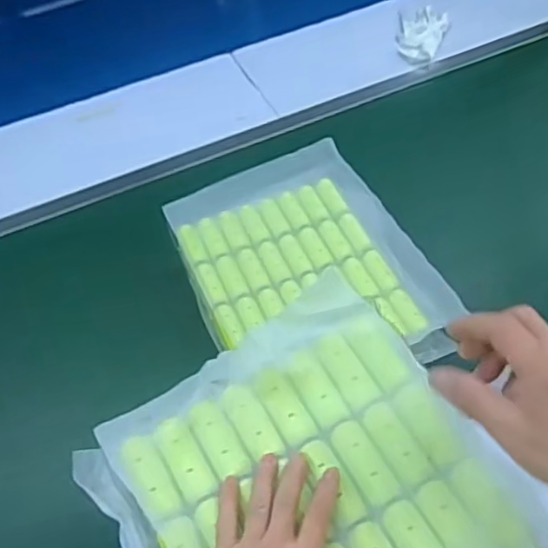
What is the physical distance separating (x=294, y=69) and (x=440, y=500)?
1089 millimetres

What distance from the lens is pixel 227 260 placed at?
0.93 metres

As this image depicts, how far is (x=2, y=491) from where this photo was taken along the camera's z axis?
138.7cm

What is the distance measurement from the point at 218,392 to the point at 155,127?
0.89 metres

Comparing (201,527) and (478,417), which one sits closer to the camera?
(478,417)

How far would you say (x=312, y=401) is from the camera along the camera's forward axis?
0.52m

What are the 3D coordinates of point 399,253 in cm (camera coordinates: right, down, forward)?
(18.3, -2.4, 89.6)

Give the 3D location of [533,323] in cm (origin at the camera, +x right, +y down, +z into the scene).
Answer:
(16.5, 3.3, 38.2)

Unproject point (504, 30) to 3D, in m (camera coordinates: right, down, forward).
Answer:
(0.507, -0.513, 1.427)

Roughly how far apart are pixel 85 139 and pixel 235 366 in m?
0.88

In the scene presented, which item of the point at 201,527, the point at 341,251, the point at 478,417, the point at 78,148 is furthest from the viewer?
the point at 78,148

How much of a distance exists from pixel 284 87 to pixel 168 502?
100.1cm

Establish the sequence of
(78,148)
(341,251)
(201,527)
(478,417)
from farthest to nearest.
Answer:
(78,148), (341,251), (201,527), (478,417)

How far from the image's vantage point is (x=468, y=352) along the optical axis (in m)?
0.42

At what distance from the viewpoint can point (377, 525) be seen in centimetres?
45.8

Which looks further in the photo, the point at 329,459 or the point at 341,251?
the point at 341,251

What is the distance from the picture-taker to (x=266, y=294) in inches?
34.25

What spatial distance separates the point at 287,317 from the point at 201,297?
37.1cm

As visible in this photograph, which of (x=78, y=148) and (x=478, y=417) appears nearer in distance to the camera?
(x=478, y=417)

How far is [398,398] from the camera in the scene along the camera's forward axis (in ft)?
1.70

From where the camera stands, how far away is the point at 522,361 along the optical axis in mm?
365

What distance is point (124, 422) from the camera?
1.722ft

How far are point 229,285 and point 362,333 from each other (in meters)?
0.38
